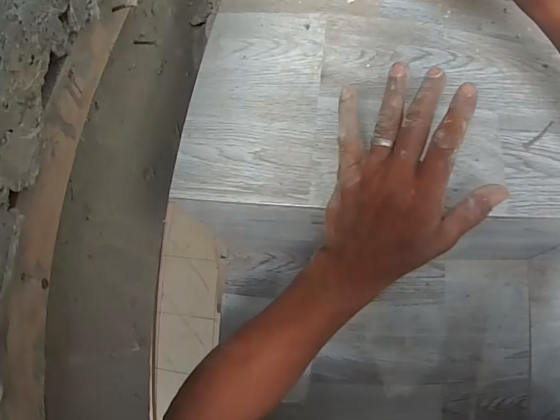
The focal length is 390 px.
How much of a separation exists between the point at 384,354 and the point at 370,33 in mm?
364

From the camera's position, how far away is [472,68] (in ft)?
1.046

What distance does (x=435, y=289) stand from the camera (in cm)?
45.7

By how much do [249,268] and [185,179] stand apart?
20.9 centimetres

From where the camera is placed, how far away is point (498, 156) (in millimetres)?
293

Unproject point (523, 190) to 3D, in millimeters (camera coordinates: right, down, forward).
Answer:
(202, -13, 281)

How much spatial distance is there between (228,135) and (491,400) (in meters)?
0.443

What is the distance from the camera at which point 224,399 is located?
0.974ft

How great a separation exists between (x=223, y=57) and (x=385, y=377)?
40.3 centimetres

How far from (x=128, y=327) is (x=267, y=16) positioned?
325mm

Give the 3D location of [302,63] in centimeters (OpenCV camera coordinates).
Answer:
(1.8, -13.3, 33.9)

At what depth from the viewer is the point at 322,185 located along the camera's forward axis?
0.996 feet

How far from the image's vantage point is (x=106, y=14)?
0.711 ft

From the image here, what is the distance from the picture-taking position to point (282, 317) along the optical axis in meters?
0.294

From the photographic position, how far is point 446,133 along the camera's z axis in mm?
225

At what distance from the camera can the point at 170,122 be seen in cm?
40.9

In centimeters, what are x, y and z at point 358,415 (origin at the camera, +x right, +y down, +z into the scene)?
(8.3, 24.9, 41.6)
